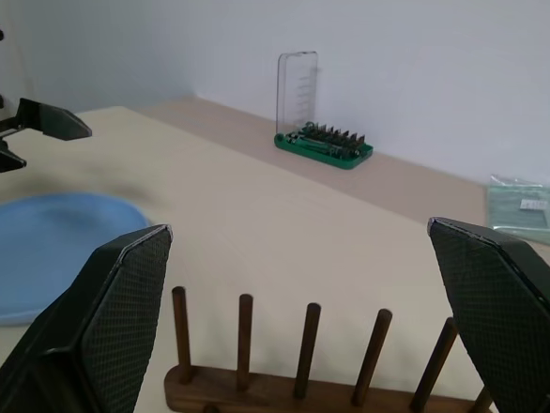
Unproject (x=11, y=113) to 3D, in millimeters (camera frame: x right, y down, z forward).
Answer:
(-248, -88, 340)

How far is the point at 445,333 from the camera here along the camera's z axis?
7.85 inches

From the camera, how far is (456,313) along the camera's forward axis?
0.090m

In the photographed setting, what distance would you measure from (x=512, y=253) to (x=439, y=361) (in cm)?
16.0

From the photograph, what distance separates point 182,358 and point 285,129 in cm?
52.8

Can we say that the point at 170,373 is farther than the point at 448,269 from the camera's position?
Yes

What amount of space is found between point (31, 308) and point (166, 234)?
9.92 inches

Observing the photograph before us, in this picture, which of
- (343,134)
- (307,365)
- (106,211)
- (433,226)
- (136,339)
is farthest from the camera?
(343,134)

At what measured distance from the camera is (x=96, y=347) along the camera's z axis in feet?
0.197

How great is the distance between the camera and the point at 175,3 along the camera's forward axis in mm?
854

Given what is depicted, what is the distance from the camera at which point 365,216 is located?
0.470m

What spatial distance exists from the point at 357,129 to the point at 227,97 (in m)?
0.331

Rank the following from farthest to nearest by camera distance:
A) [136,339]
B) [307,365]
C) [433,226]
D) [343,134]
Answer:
[343,134], [307,365], [433,226], [136,339]

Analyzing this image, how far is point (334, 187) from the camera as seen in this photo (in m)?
0.545

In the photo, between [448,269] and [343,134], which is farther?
[343,134]

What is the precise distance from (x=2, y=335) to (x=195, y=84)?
2.478ft

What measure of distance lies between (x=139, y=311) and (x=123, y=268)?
1.2 cm

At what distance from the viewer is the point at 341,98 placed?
69.6cm

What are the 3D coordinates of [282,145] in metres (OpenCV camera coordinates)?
(0.011, -0.108, 0.657)

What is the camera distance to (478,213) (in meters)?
0.509

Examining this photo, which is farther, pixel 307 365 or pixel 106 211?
pixel 106 211

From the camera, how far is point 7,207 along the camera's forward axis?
373 mm

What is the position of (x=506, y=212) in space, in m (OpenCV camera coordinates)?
(0.308, 0.008, 0.496)
